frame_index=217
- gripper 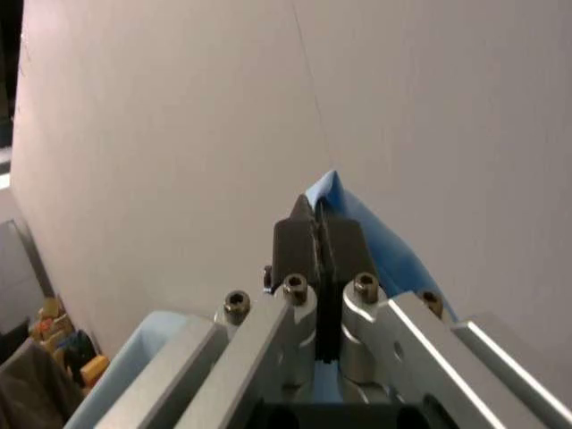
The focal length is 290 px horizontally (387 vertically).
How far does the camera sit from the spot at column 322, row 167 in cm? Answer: 54.6 cm
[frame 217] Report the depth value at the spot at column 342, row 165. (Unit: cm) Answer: 52.4 cm
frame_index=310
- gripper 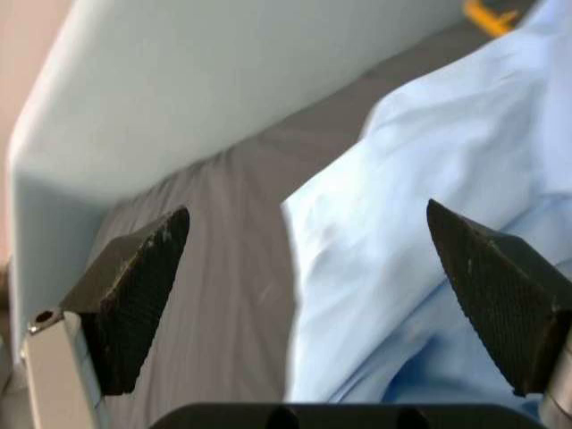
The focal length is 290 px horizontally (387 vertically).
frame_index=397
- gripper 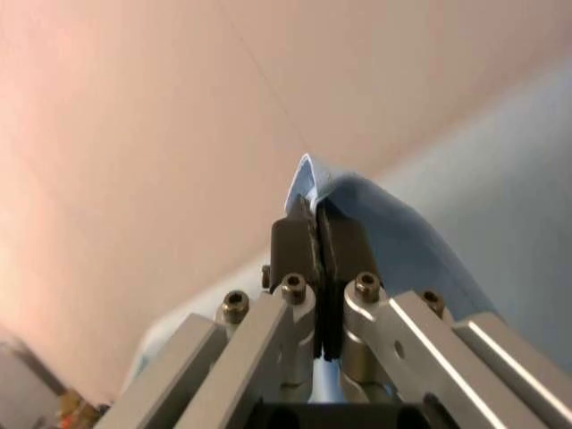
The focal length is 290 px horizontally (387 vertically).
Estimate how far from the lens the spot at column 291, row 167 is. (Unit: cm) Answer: 63.0 cm
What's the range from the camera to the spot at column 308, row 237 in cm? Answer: 12.0 cm
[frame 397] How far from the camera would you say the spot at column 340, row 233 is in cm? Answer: 12.1 cm
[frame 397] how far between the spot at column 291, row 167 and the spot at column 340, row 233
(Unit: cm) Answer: 51.7 cm
